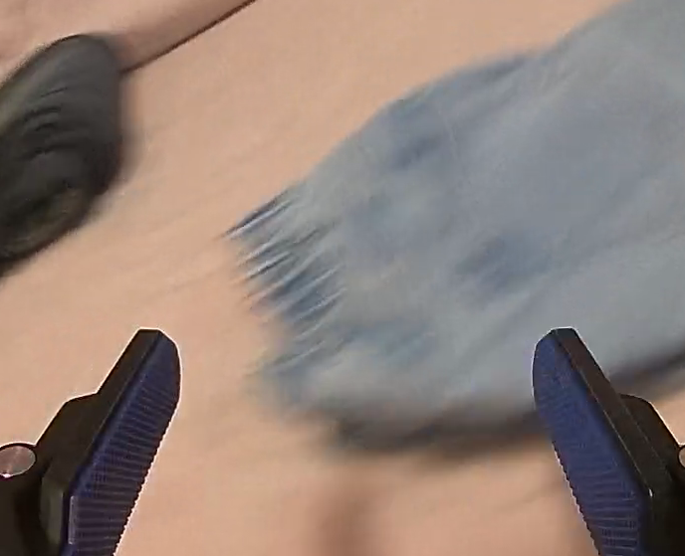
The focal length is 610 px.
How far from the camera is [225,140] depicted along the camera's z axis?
38.1 cm

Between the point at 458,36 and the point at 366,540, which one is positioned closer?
the point at 366,540

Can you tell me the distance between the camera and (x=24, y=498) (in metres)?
0.070

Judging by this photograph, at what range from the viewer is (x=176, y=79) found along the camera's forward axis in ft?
1.562

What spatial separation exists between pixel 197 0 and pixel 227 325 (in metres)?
0.331

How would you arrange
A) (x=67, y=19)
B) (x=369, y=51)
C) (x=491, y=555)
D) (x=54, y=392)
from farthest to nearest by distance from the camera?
(x=67, y=19) → (x=369, y=51) → (x=54, y=392) → (x=491, y=555)

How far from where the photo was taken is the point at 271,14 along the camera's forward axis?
470 millimetres

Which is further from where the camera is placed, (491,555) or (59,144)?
(59,144)

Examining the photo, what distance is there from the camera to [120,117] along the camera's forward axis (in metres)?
0.385

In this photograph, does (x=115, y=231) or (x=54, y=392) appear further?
(x=115, y=231)

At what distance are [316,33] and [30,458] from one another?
396 mm

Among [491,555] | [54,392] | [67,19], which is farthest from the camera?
[67,19]

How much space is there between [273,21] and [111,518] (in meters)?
0.451

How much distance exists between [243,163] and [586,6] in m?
0.218

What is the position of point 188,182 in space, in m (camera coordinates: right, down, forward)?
(-0.095, -0.057, 0.369)

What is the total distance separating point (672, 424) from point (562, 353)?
0.298 feet

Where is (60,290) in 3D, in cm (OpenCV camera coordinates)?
(-17.9, 1.4, 36.3)

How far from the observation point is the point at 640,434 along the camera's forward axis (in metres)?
0.079

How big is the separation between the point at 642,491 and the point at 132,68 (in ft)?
1.814

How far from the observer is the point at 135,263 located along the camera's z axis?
34.3 cm

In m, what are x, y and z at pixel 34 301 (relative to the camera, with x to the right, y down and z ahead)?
(-0.202, 0.023, 0.370)

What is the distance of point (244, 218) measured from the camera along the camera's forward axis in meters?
0.319

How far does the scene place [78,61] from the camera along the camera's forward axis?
0.417 metres
